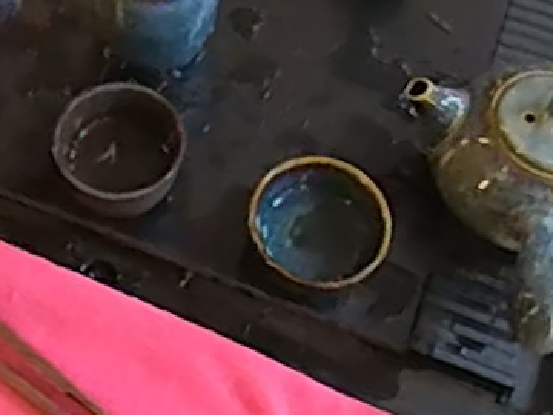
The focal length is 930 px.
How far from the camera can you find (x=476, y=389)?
456mm

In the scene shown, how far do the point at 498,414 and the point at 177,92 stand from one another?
0.221 metres

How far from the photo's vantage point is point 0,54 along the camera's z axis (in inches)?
19.17

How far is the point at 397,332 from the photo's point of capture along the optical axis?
454mm

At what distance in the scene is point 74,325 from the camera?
1.339 ft

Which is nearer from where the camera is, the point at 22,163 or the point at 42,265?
the point at 42,265

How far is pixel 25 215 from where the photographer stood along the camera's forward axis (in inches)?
18.20

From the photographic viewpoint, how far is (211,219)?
1.530 feet

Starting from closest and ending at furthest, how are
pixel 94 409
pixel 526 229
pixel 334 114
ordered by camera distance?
pixel 94 409 → pixel 526 229 → pixel 334 114

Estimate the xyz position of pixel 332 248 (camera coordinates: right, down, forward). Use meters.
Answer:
(0.026, 0.019, 0.451)

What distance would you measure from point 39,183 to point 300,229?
135 millimetres

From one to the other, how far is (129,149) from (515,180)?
0.182 m

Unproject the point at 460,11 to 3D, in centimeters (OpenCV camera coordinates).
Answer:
(10.5, -11.3, 54.0)

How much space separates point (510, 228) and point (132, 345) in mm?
176

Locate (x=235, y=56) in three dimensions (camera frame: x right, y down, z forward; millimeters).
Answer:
(-22, -83, 507)

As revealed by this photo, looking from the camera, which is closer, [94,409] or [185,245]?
[94,409]

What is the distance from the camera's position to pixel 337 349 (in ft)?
1.519

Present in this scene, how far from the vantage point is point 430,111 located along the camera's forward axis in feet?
1.463

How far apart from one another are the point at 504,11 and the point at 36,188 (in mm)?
283

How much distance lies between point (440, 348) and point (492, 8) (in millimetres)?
209

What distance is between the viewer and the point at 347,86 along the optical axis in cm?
50.7

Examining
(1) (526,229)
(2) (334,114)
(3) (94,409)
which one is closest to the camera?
(3) (94,409)
